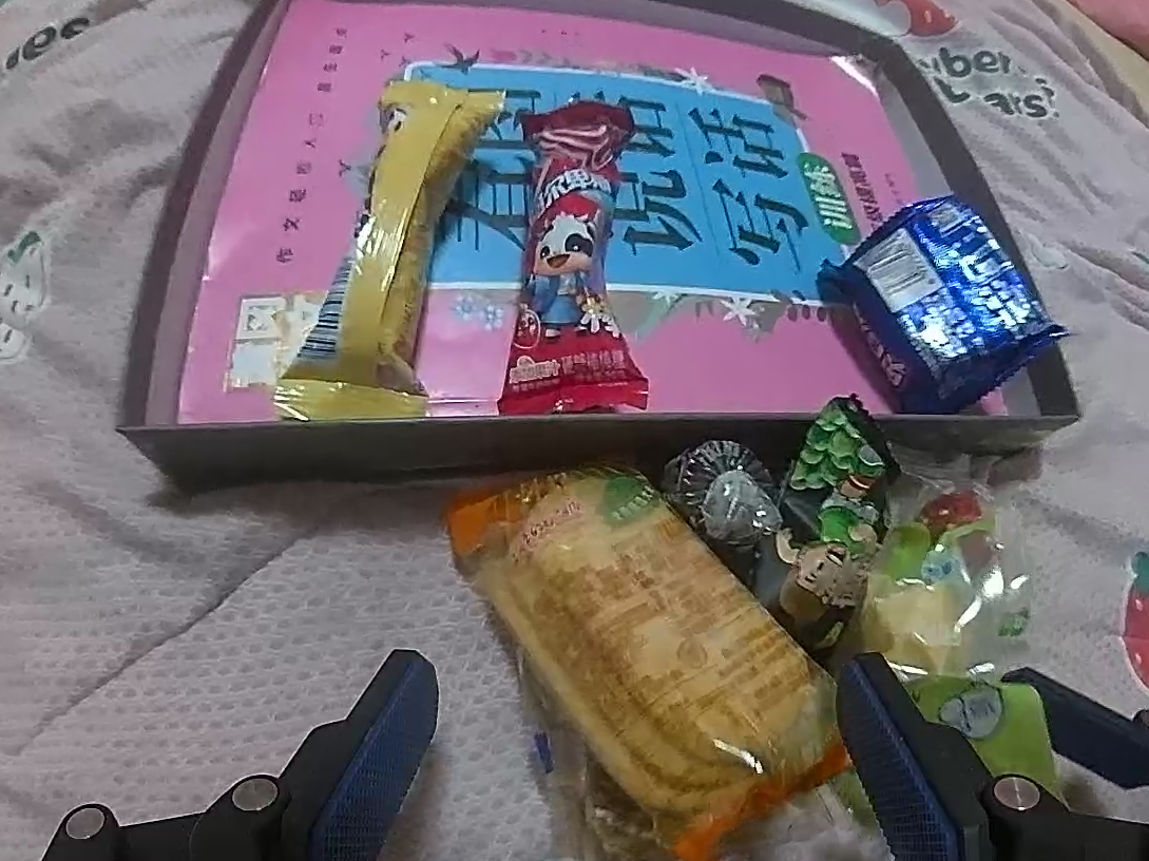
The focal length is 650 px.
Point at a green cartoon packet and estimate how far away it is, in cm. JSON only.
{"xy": [831, 506], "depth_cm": 16.2}
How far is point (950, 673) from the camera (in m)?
0.14
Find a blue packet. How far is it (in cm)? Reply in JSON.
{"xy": [948, 301], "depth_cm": 19.1}
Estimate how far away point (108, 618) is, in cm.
12.1
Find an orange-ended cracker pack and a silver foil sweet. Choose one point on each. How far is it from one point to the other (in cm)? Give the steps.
Orange-ended cracker pack: at (647, 654), depth: about 12.4 cm
Silver foil sweet: at (726, 491), depth: about 14.9 cm
Difference across the image: about 3.7 cm
Depth difference = 14.9 - 12.4 = 2.5 cm
Distance = sqrt(difference across the image^2 + depth difference^2) = sqrt(3.7^2 + 2.5^2) = 4.5 cm
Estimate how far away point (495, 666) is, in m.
0.15
